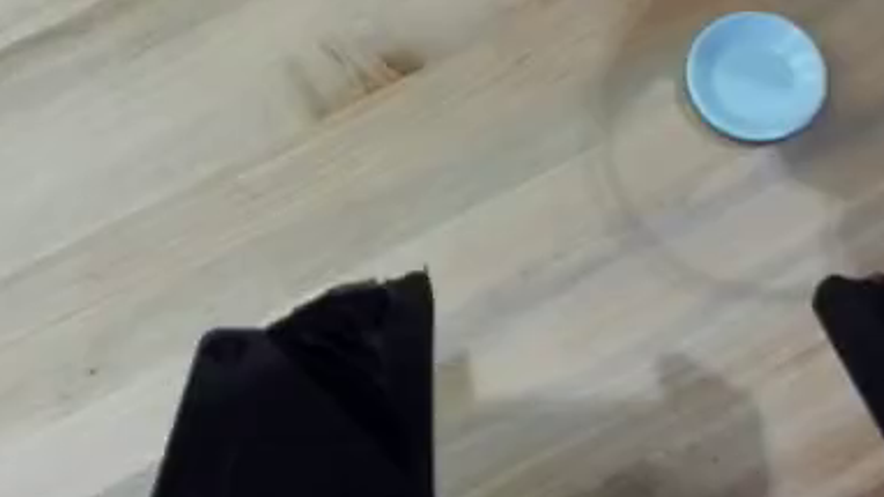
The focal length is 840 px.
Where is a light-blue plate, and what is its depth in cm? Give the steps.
Location: (757, 65)
Endpoints: (686, 77), (827, 77)
Apparent size = 827 - 686 = 141 px
Real size ≈ 8.0 cm
Depth = focal length · real size / apparent size = 840 · 8.0 / 141 = 47.7 cm
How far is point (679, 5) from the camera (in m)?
0.509
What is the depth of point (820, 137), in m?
0.486
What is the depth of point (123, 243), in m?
0.492
